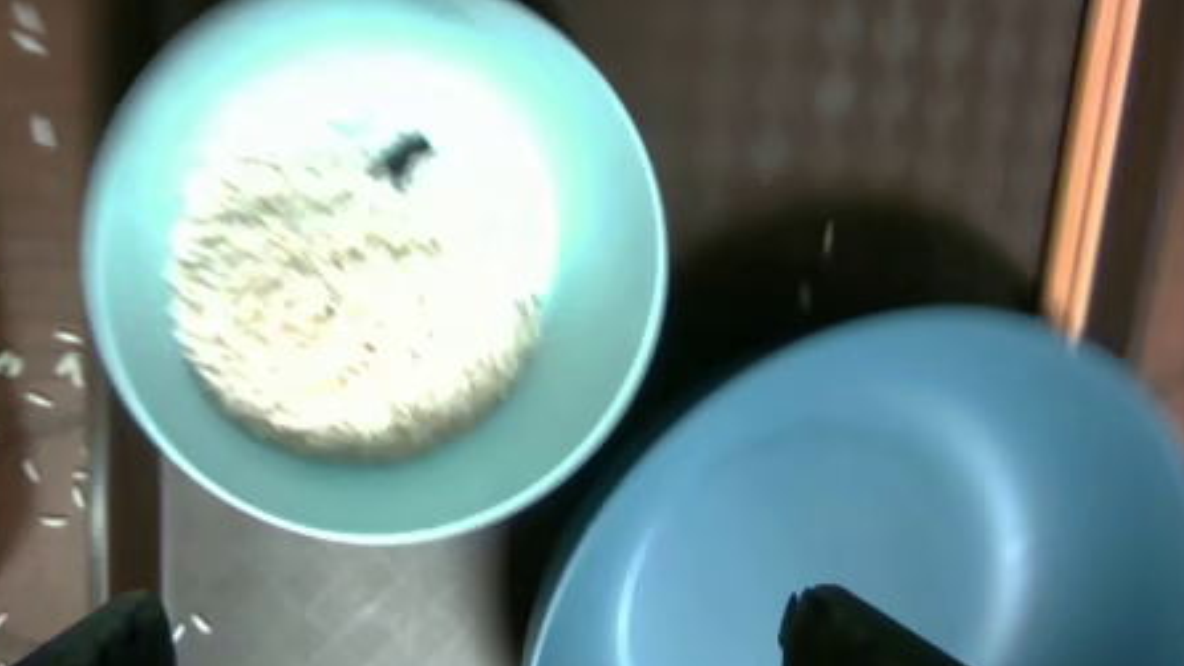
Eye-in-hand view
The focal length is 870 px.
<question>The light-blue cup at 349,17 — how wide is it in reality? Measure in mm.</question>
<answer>123</answer>
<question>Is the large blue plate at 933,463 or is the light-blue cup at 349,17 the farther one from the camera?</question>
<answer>large blue plate</answer>
